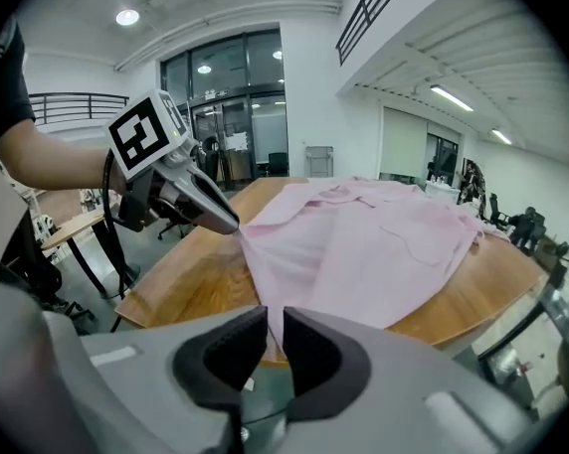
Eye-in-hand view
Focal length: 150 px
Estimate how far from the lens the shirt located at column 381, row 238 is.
25 centimetres or so.
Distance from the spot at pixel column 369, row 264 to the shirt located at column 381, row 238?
That's roughly 8 centimetres.
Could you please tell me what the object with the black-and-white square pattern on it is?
It is a cube-shaped marker mounted on a hand-held gripper.
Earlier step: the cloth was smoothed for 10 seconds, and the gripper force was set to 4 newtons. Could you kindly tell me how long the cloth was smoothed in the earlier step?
The cloth was smoothed for 10 seconds.
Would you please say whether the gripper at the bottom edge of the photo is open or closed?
Slightly open
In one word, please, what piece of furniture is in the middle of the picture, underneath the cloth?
Table
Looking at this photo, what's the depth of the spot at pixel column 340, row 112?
302 centimetres from the camera.
